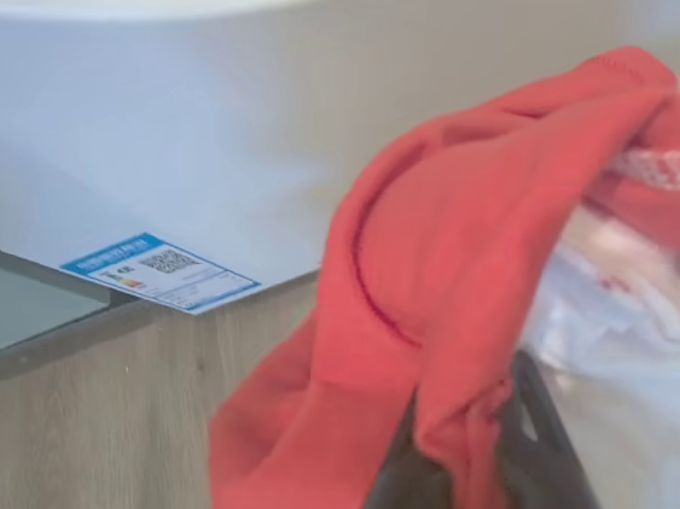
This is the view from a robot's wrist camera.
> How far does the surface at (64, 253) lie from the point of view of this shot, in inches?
The surface at (64, 253) is at a depth of 15.3 in.
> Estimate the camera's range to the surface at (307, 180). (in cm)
Measured from the camera, the surface at (307, 180) is 34.0 cm away.
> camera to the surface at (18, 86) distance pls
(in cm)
From the lens, the surface at (18, 86) is about 27.2 cm away.
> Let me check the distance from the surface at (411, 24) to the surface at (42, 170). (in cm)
The Euclidean distance from the surface at (411, 24) to the surface at (42, 170) measures 18.4 cm.
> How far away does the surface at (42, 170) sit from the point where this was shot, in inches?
The surface at (42, 170) appears at a camera distance of 12.5 in.
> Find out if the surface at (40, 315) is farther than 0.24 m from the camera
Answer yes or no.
yes
